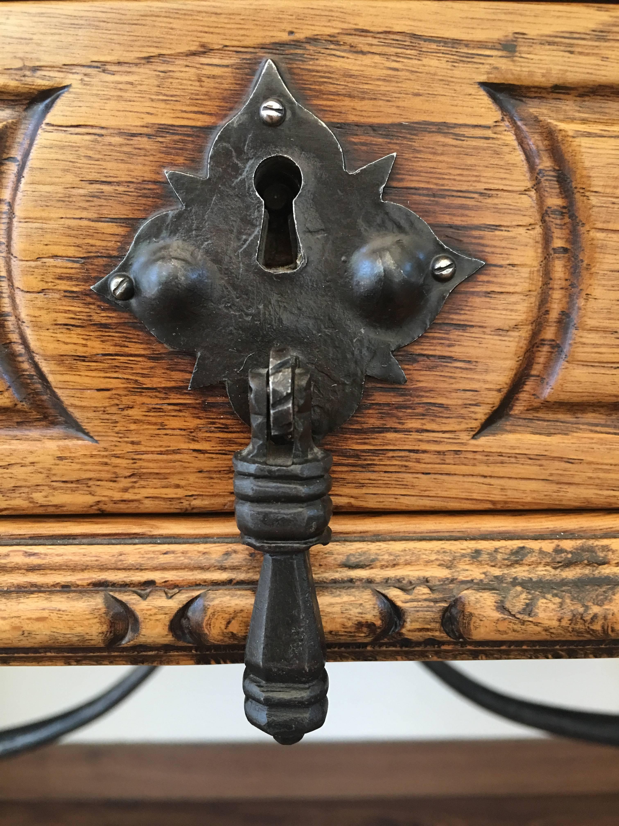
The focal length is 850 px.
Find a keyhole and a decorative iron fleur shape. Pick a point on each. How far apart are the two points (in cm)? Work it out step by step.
Keyhole: at (278, 213), depth ≈ 17.3 cm
Decorative iron fleur shape: at (287, 262), depth ≈ 17.2 cm
Offset across the image ≈ 1.0 cm
Depth offset = 17.3 − 17.2 = 0.1 cm
Distance = √(offset across the image² + depth offset²) = √(1.0² + 0.1²) = 1.0 cm
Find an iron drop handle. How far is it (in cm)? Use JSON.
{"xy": [286, 544], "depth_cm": 15.7}
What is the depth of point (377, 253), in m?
0.163
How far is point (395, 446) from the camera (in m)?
0.174
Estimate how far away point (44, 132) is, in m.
0.163
